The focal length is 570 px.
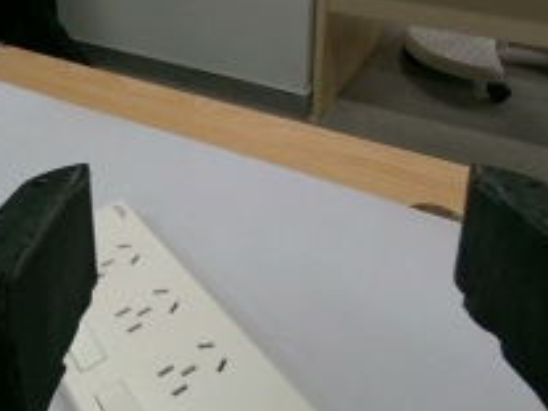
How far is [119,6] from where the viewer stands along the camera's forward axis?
5.791ft

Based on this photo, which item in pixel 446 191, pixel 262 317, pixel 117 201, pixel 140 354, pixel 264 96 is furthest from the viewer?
pixel 264 96

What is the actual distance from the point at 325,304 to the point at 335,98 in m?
1.521

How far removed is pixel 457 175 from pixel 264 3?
1.214 meters

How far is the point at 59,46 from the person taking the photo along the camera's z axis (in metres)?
1.632

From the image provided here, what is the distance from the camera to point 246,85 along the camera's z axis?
1723 mm

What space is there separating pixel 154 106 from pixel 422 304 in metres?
0.329

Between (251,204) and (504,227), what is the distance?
0.321 metres

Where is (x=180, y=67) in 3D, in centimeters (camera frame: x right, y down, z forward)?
(-30.0, -44.2, 178.9)

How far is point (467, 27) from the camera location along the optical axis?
4.602ft

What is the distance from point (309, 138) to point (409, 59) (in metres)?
1.633

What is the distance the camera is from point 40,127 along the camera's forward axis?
1.586 feet

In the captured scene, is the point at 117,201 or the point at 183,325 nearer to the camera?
the point at 183,325

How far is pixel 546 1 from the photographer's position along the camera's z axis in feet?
4.237

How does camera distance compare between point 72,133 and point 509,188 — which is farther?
point 72,133

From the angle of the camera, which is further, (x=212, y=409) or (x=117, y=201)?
(x=117, y=201)

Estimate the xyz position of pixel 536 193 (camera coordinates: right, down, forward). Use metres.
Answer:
(0.040, -0.002, 0.092)

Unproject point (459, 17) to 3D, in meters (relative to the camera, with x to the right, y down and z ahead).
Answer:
(0.447, -0.457, 1.396)

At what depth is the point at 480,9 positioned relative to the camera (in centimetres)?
136.6

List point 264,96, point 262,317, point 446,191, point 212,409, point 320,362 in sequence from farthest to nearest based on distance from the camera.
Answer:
1. point 264,96
2. point 446,191
3. point 262,317
4. point 320,362
5. point 212,409

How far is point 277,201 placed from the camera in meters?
0.410

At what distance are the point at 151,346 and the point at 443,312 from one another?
165 millimetres

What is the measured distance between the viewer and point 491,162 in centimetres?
155.0
